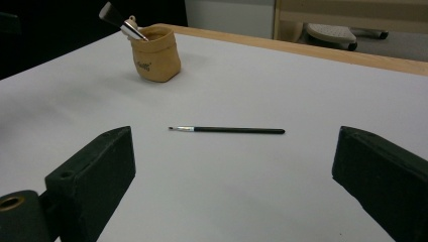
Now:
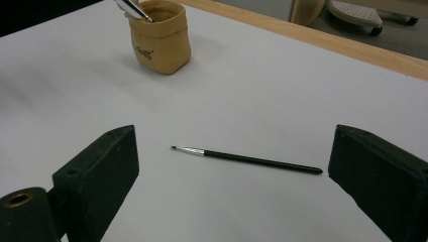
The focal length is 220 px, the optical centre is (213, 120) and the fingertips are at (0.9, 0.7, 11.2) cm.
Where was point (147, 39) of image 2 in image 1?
[146, 54]
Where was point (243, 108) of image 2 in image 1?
[225, 98]
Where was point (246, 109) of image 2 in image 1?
[228, 98]
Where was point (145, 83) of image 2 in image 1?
[145, 89]
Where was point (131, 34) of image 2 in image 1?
[133, 53]
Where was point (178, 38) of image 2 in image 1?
[169, 52]
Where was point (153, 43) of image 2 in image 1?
[151, 57]
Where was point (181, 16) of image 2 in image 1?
[170, 35]
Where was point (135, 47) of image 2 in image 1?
[136, 63]
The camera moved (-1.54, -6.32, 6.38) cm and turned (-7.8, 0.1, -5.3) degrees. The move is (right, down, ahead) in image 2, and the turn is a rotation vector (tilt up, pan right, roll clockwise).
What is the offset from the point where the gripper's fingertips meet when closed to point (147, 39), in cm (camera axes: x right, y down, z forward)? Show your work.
In image 1: (146, 54)
Lens distortion: small
Corrected for the turn = (146, 54) rotated by (7.8, -0.1, 5.3) degrees = (150, 13)
Shift in y = 13 − 39 = -26 px
Pixels from centre = 13 − 120 = -107 px
Depth = (focal length × move down − pixels from centre × move ahead) ÷ shift = (220 × (-6.32) − (-107) × 6.38) ÷ (-26) = (-1390.4 − (-682.66)) ÷ (-26) = -707.74 ÷ (-26) = 27.2 cm
Right of the camera = (x − centre x) × depth ÷ focal length = (147 − 213) × 27.2 ÷ 220 = -8.2 cm
Down from the camera = (y − centre y) × depth ÷ focal length = (39 − 120) × 27.2 ÷ 220 = -10.0 cm
From the fingertips = (right, down, depth) − fingertips = (-8.2, -10.0, 27.2) − (0.9, 0.7, 11.2) = (-9.1, -10.7, 16.0) cm
Between the fingers? no
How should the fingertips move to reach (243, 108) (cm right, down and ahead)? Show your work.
In image 1: (225, 98)
Lens distortion: small
Corrected for the turn = (225, 98) rotated by (7.8, -0.1, 5.3) degrees = (228, 68)
Shift in y = 68 − 108 = -40 px
Pixels from centre = 68 − 120 = -52 px
Depth = (focal length × move down − pixels from centre × move ahead) ÷ shift = (220 × (-6.32) − (-52) × 6.38) ÷ (-40) = (-1390.4 − (-331.76)) ÷ (-40) = -1058.64 ÷ (-40) = 26.5 cm
Right of the camera = (x − centre x) × depth ÷ focal length = (243 − 213) × 26.5 ÷ 220 = 3.6 cm
Down from the camera = (y − centre y) × depth ÷ focal length = (108 − 120) × 26.5 ÷ 220 = -1.4 cm
From the fingertips = (right, down, depth) − fingertips = (3.6, -1.4, 26.5) − (0.9, 0.7, 11.2) = (2.7, -2.1, 15.3) cm
Between the fingers? no
